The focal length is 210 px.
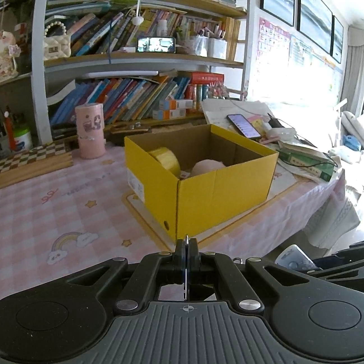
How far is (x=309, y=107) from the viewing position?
184.5 centimetres

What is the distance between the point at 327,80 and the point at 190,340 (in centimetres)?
312.4

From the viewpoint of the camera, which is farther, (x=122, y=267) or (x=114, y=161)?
(x=114, y=161)

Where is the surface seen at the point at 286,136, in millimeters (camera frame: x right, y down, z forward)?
(419, -189, 758)

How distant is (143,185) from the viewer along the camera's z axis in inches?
15.28

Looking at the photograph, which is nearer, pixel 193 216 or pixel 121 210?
pixel 193 216

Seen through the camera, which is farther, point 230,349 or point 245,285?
point 245,285

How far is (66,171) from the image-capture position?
531 millimetres

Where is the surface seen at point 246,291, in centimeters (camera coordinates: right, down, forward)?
(2.2, 3.7, 6.2)

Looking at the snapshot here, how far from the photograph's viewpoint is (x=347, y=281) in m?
0.089

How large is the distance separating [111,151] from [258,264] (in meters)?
0.645

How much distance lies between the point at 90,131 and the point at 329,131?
2472mm

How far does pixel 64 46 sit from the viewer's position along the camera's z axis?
0.505m

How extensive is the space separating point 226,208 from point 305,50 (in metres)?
2.203

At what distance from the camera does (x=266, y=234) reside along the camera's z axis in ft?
1.392

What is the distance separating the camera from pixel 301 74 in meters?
1.672

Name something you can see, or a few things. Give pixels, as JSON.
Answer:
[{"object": "yellow tape roll", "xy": [165, 161]}]

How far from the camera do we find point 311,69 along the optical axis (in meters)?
1.748
